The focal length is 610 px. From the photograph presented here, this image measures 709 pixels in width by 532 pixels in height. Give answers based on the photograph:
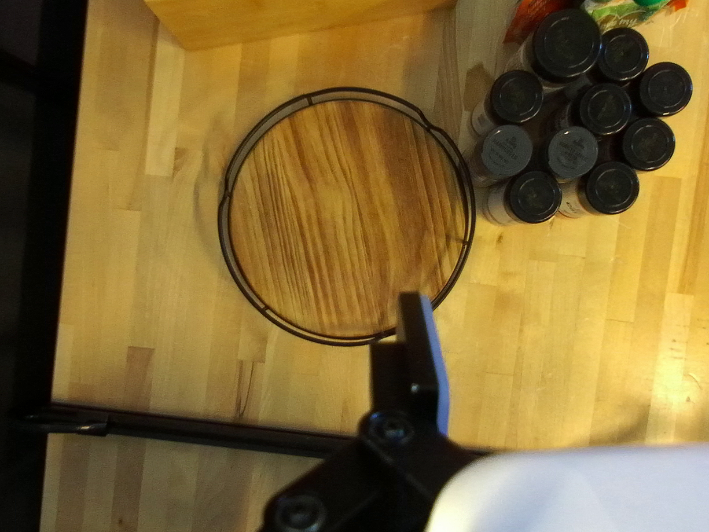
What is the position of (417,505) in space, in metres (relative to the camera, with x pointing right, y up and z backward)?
(0.010, -0.037, -0.094)

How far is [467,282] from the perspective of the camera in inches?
24.17

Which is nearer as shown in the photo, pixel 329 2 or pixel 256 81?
pixel 329 2

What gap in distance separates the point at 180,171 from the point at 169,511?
1.154 ft

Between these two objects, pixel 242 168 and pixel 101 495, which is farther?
pixel 101 495

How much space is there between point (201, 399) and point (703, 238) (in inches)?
20.92

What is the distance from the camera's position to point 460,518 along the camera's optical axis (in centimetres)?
7.3

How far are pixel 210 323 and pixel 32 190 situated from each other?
362 mm

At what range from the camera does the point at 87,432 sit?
0.587m

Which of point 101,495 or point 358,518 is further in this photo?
point 101,495

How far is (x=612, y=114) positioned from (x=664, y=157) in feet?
0.188

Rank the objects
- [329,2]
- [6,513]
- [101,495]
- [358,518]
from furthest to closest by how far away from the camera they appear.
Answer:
1. [6,513]
2. [101,495]
3. [329,2]
4. [358,518]

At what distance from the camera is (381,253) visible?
0.588 meters

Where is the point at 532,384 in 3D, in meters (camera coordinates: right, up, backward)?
(0.181, -0.120, -0.618)

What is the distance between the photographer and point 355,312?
1.938 feet

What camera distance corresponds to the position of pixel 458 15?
23.77 inches

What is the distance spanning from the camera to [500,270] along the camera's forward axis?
0.613 meters

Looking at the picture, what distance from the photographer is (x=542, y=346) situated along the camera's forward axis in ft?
2.022

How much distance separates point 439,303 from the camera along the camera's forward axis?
1.942ft

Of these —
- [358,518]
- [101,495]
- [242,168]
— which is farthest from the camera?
[101,495]

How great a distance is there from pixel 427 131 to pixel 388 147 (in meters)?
0.040

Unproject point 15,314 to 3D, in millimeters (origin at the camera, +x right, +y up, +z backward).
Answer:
(-437, -63, -776)

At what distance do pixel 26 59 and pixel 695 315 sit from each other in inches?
33.11
